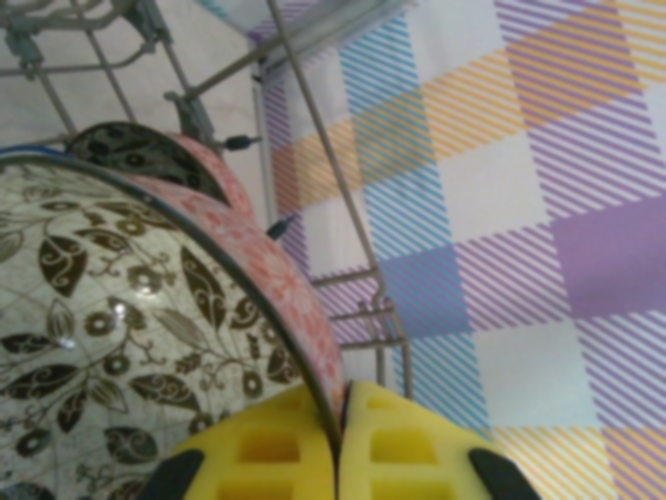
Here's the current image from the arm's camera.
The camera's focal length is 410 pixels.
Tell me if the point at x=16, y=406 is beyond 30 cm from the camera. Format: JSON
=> {"result": false}
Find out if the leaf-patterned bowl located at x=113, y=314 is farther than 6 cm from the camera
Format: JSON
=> {"result": true}
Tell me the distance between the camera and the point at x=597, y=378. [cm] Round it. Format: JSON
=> {"result_cm": 34}
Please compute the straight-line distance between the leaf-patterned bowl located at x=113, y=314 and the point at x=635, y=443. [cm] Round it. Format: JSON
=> {"result_cm": 39}
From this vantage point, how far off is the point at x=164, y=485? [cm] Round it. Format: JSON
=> {"result_cm": 5}
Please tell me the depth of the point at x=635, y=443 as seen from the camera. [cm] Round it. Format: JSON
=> {"result_cm": 32}
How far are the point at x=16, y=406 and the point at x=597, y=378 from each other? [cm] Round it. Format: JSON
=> {"result_cm": 39}
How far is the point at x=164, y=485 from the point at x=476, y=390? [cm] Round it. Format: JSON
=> {"result_cm": 38}
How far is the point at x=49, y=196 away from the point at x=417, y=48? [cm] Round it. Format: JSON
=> {"result_cm": 43}
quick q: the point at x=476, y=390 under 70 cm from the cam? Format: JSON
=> {"result": true}
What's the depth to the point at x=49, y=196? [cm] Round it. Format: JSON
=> {"result_cm": 10}
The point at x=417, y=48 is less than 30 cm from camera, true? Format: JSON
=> {"result": false}
